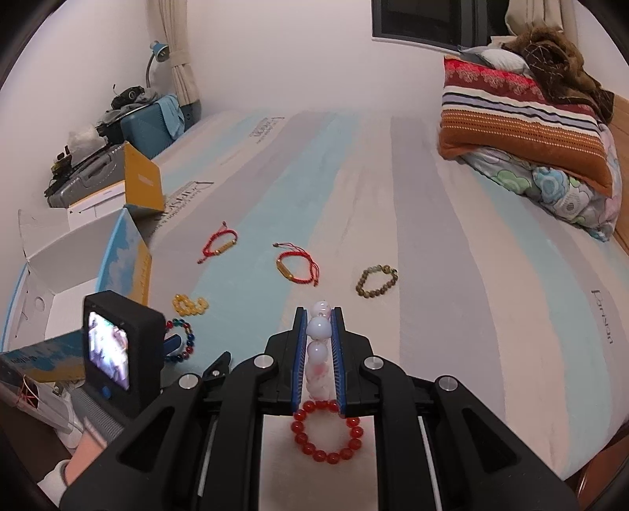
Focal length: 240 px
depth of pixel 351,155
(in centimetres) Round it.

70

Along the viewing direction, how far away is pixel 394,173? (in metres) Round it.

0.62

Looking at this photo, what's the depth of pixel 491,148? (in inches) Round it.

23

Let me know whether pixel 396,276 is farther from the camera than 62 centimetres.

no

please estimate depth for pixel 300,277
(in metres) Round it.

0.35

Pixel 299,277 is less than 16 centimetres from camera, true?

no

